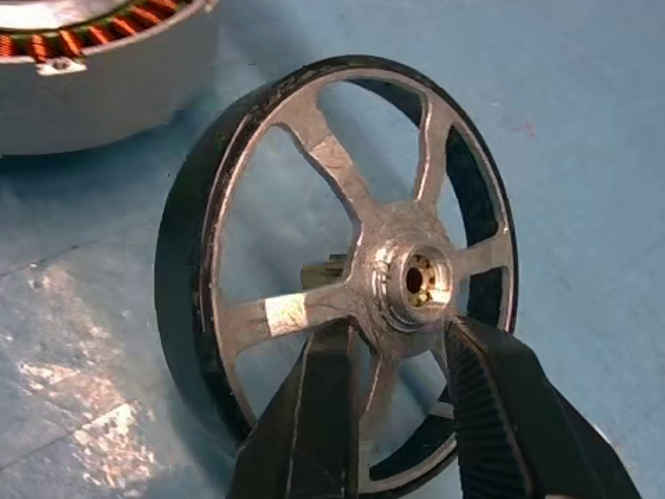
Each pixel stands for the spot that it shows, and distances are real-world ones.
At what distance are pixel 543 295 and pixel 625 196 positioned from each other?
67 millimetres

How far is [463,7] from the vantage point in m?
0.223

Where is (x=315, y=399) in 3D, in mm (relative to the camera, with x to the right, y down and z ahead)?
(-2, 20, 73)

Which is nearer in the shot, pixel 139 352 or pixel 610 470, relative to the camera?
pixel 610 470

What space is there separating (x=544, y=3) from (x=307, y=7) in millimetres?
120

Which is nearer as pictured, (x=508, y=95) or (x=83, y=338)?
(x=83, y=338)

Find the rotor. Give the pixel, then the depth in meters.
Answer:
(318,167), 0.108 meters

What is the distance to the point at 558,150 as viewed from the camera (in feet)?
0.686

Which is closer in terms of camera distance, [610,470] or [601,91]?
[610,470]

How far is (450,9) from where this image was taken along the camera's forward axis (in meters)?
0.220

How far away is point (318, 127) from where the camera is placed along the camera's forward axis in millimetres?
105

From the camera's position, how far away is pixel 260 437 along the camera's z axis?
0.069 m

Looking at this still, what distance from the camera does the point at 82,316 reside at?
125 mm

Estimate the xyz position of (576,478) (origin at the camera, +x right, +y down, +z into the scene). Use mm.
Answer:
(28, 26, 61)

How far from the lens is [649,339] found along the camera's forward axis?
0.609 ft

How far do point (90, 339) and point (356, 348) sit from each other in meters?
0.067

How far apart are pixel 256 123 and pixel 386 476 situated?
0.252ft

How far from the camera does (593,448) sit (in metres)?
0.066
